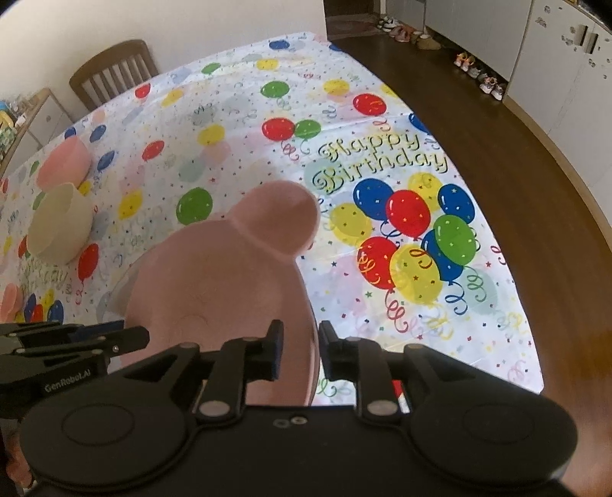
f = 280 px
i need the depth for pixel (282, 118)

341 mm

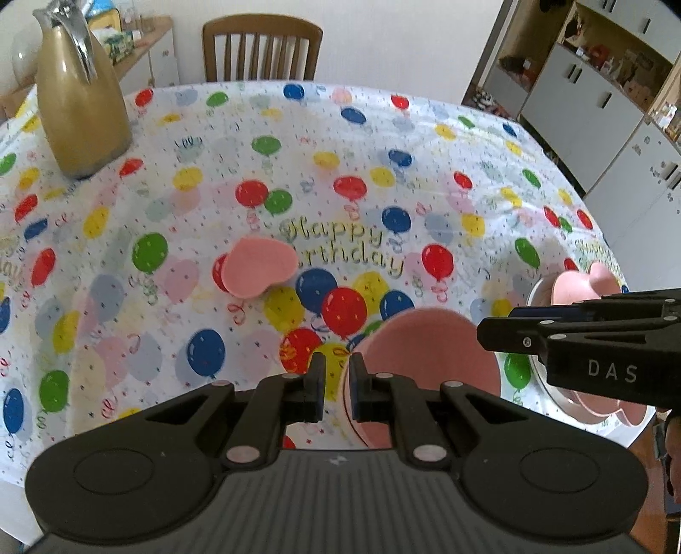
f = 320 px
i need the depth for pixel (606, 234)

1582 mm

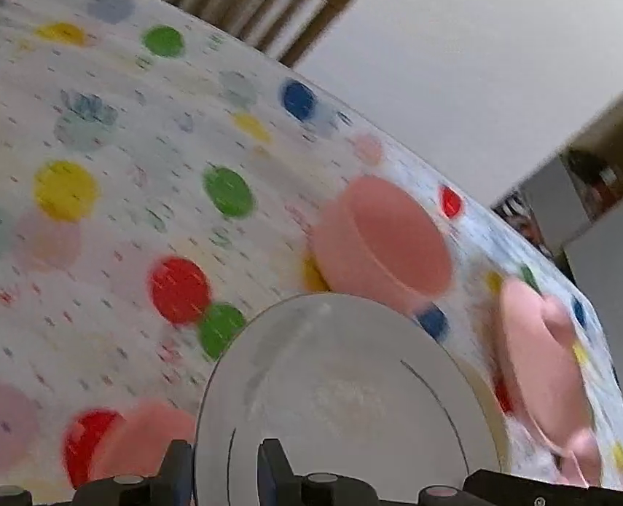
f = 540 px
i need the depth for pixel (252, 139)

456 mm

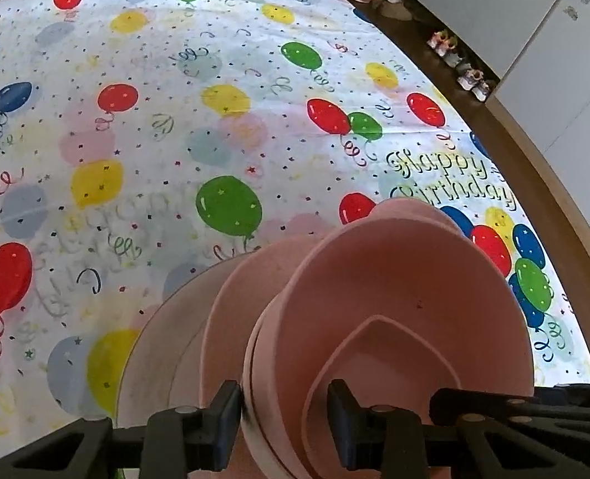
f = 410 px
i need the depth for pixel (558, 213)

1697 mm

